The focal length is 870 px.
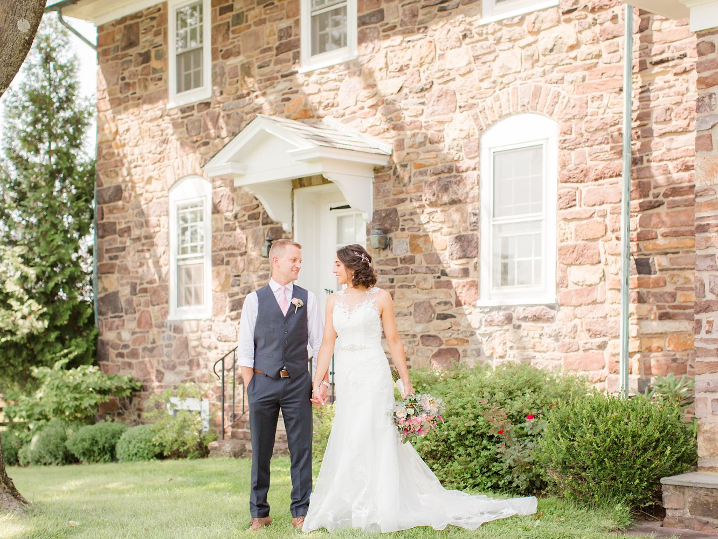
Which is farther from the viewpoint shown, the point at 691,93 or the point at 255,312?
the point at 691,93

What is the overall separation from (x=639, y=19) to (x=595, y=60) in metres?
0.55

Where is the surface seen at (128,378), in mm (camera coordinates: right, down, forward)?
(-3524, 1665, 13287)

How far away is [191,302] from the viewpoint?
12930 millimetres

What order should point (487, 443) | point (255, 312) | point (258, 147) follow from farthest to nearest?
1. point (258, 147)
2. point (487, 443)
3. point (255, 312)

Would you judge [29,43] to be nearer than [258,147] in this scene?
Yes

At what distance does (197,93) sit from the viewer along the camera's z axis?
41.7ft

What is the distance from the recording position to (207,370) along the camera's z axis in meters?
12.4

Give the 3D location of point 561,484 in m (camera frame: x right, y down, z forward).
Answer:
(1.56, 1.64, 6.69)

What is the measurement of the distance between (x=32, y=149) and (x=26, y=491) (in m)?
6.63

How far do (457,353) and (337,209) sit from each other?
2.77 metres

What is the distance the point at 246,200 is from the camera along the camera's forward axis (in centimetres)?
1204

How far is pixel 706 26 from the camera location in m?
6.38

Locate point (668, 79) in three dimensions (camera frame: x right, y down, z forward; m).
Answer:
(2.92, -1.79, 8.24)

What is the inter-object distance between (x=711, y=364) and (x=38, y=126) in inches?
445

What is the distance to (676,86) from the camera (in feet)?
26.9

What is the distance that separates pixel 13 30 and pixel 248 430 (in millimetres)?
5955

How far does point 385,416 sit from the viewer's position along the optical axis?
600 centimetres

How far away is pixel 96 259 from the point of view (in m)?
14.1

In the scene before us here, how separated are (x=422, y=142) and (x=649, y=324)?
3359 mm

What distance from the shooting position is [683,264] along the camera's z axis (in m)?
8.09

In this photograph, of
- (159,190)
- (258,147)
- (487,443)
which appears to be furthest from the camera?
(159,190)

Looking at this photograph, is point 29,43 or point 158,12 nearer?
point 29,43
